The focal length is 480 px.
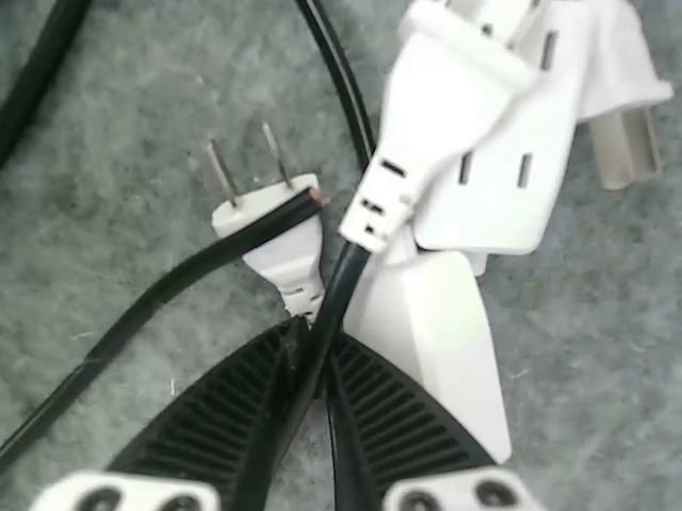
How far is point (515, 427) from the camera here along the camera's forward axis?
0.127 meters

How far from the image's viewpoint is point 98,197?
112mm

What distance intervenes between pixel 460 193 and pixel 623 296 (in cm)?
5.1

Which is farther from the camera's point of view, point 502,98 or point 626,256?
point 626,256

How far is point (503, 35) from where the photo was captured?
88 mm

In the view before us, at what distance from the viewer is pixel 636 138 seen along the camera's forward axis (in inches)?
3.98

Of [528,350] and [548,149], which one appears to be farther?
[528,350]

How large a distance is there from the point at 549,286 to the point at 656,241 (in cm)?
2.7

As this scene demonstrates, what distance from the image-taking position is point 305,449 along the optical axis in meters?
0.136

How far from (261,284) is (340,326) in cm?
2.5

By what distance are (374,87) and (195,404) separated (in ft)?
0.254

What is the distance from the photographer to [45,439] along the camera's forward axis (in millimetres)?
128

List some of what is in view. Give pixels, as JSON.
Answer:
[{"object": "cord", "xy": [341, 281]}]

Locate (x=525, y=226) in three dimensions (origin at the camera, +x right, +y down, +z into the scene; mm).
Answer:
(38, -7, 104)

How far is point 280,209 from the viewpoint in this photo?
0.105 metres

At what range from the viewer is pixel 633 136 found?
0.100 metres

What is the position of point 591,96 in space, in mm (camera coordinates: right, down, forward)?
(49, -32, 97)

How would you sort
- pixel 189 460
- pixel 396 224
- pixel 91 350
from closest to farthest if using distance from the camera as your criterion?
pixel 189 460 → pixel 396 224 → pixel 91 350
